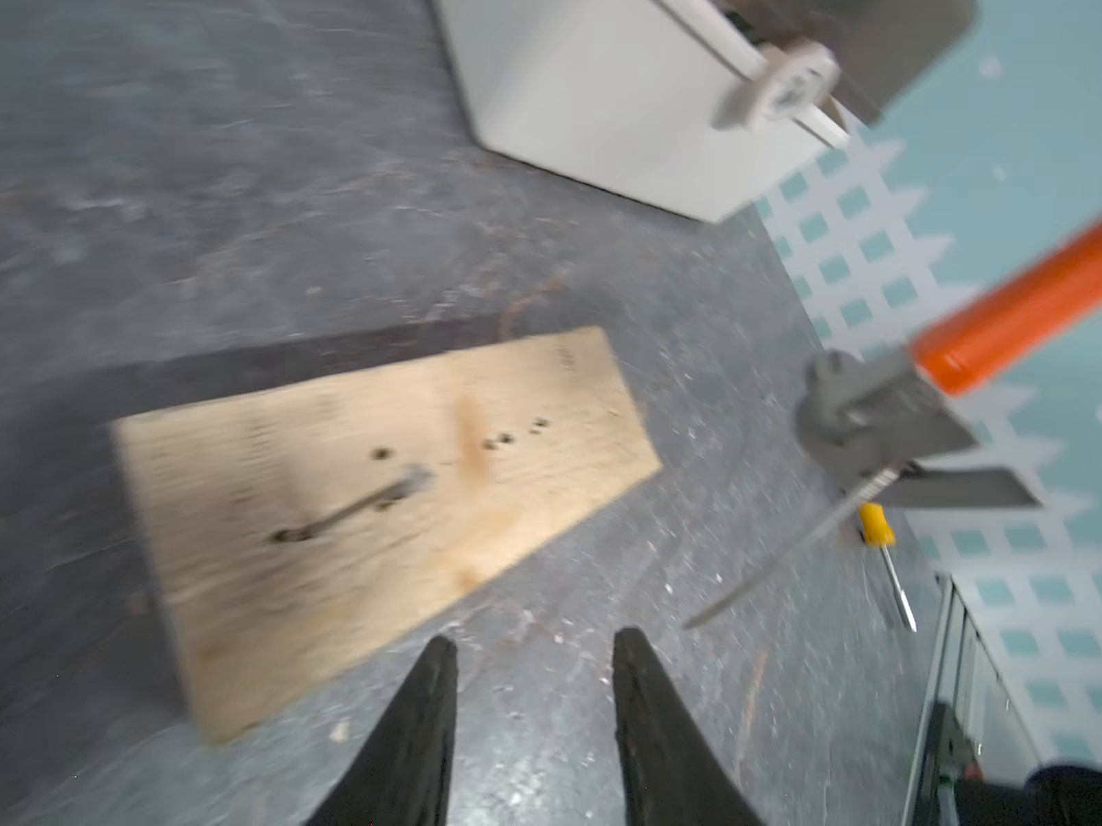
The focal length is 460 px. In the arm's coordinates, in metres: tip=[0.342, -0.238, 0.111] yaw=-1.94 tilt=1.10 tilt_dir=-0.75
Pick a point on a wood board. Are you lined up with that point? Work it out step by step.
Wood board: pixel (266, 606)
Where the gripper would land, going straight down: (372, 667)
Error right in the image ≈ -0.045 m
Error up in the image ≈ 0.013 m
Image right, in the arm's axes = (cos(yaw), sin(yaw)) = (cos(-1.94), sin(-1.94)) = (-0.361, -0.933)
Image up, in the arm's axes = (-sin(yaw), cos(yaw)) = (0.933, -0.361)
Move = error right · image right + error up · image up = -0.045 · (-0.361, -0.933) + 0.013 · (0.933, -0.361) = (0.028, 0.037) m
Goal = tip + move = (0.342, -0.238) + (0.028, 0.037) = (0.370, -0.201) m
Length of the move = √(0.028² + 0.037²) = 0.046 m
Lined up (within 0.02 m)? 0.046 ≥ 0.02, so no
